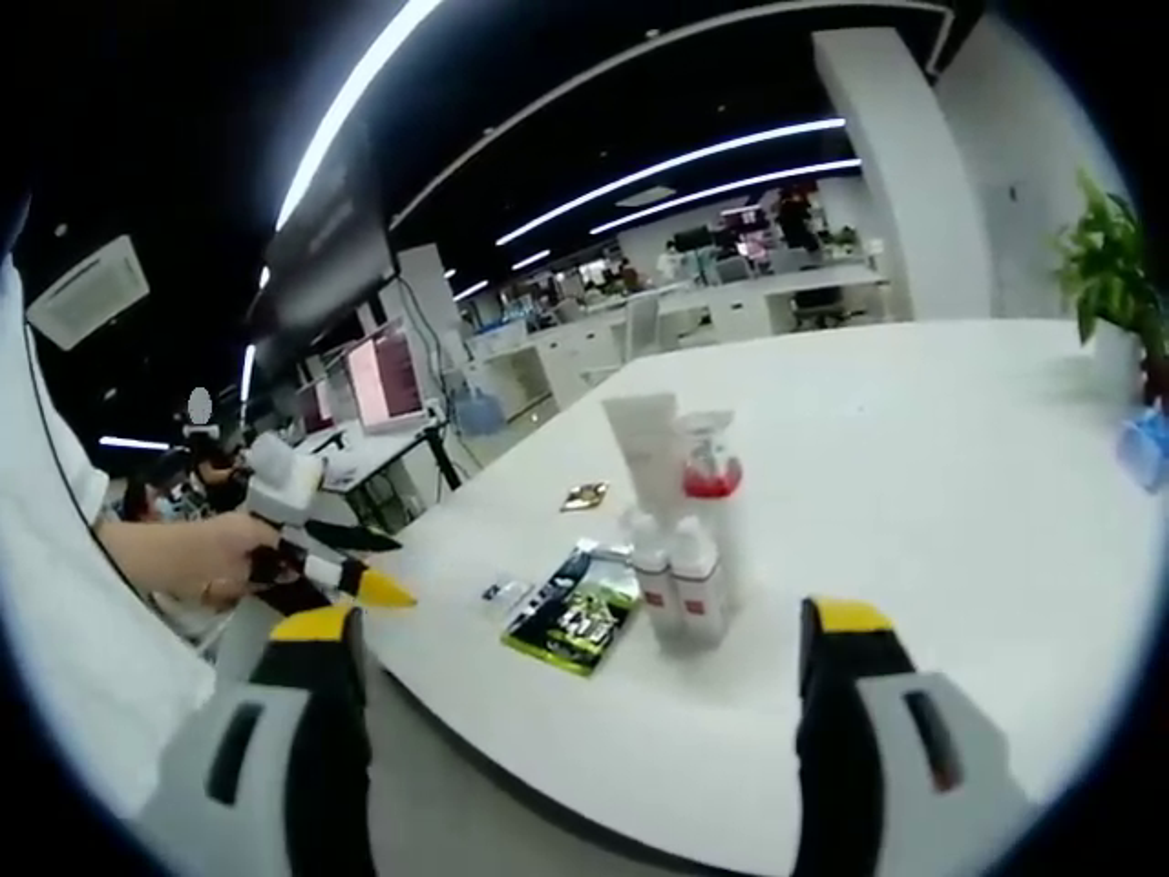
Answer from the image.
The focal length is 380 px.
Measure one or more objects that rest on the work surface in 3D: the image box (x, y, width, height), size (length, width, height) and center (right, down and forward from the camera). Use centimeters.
1. small white bottle: [669, 515, 58, 132], [3.4, 1.9, 11.5], [8.3, 11.0, 24.5] cm
2. small white bottle: [627, 510, 56, 131], [2.8, 2.0, 11.9], [5.7, 11.0, 26.3] cm

